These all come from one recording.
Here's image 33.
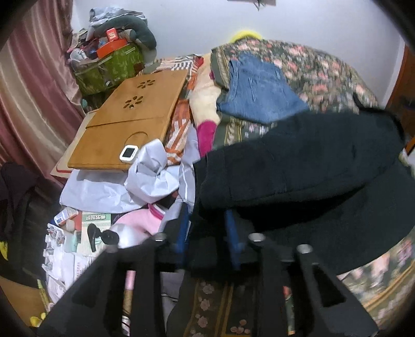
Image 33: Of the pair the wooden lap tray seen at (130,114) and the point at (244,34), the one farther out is the point at (244,34).
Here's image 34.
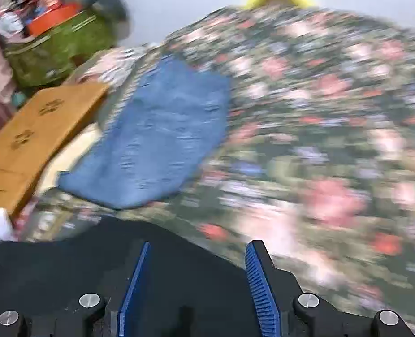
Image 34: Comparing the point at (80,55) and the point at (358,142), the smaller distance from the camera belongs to the point at (358,142).
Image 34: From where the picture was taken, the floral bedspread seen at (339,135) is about 30.2 centimetres away.
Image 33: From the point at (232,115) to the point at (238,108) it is 3.0 centimetres.
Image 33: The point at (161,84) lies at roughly 52.7 centimetres from the camera.
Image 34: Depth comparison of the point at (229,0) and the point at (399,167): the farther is the point at (229,0).
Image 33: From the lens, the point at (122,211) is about 35.0 centimetres away.
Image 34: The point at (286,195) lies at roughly 25.4 centimetres from the camera.
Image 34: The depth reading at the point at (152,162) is 45.1 centimetres.
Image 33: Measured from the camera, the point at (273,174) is 11.2 centimetres away.
